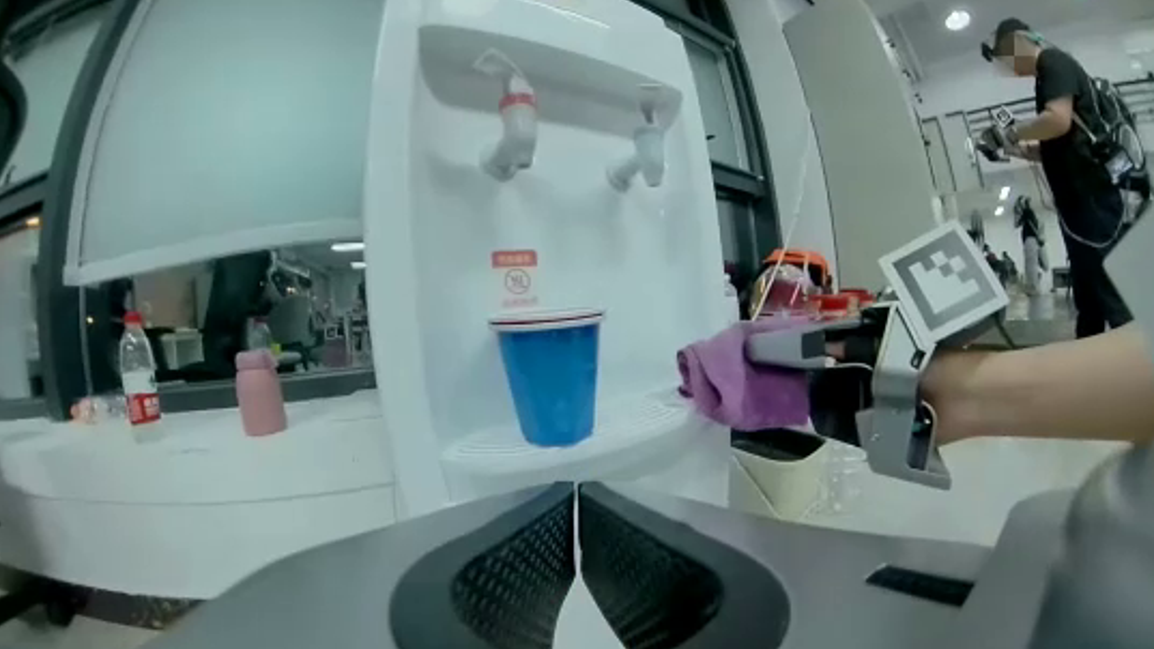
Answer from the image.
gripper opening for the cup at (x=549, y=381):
53 millimetres
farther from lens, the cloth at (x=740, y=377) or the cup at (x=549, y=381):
the cloth
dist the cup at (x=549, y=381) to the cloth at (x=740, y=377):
176 millimetres
